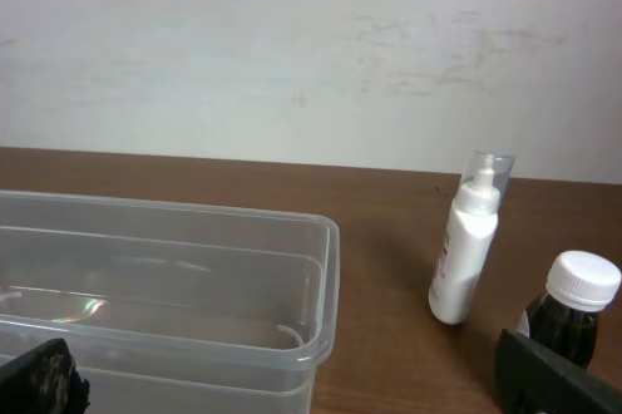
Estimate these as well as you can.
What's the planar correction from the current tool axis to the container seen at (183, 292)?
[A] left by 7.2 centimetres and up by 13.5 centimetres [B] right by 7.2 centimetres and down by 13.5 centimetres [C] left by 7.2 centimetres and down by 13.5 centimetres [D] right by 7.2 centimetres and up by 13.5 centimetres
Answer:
C
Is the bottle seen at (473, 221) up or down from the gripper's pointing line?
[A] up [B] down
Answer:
B
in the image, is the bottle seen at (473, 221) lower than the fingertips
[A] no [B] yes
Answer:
A
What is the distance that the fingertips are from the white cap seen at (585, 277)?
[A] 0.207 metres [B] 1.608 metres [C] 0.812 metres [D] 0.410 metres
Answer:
A
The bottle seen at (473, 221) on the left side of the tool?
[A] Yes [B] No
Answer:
B
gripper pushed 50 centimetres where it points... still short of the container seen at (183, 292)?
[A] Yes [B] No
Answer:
B
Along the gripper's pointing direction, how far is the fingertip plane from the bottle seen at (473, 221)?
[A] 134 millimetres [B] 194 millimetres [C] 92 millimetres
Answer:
B
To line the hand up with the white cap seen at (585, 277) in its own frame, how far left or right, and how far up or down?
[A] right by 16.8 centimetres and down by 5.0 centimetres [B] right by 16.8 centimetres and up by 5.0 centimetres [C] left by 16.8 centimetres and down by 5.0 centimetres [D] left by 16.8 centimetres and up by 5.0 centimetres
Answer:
A
